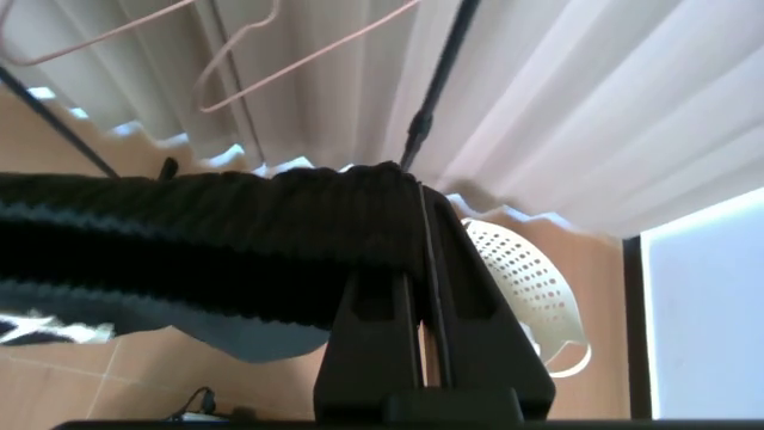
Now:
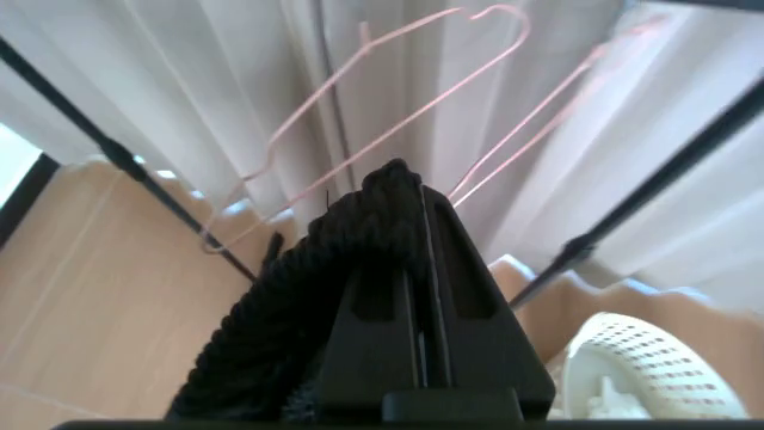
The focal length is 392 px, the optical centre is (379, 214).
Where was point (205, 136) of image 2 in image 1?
[75, 34]
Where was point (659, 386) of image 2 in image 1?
[521, 291]
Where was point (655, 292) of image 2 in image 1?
[528, 218]
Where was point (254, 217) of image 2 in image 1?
[145, 140]
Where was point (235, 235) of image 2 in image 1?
[125, 159]
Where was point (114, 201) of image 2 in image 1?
out of view
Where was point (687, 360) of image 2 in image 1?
[538, 264]
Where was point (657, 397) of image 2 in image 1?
[518, 301]
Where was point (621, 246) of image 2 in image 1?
[495, 169]
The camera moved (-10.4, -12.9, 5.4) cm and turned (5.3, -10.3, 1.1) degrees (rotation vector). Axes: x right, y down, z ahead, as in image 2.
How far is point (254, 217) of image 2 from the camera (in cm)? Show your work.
In image 1: (145, 140)
Lens distortion: small
With the camera's turn undone = (145, 140) rotated by (-5.3, 10.3, -1.1) degrees = (233, 185)
Disparity in y = 185 - 217 = -32 px
Pixels from centre = 185 - 214 = -29 px
Depth = (focal length * move down - pixels from centre * move ahead) / disparity = (392 * (-12.9) - (-29) * 5.4) / (-32) = (-5056.8 - (-156.6)) / (-32) = -4900.2 / (-32) = 153.1 cm
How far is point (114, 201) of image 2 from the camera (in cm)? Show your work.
In image 1: out of view, so can't triangulate
Depth ≈ 159.1 cm
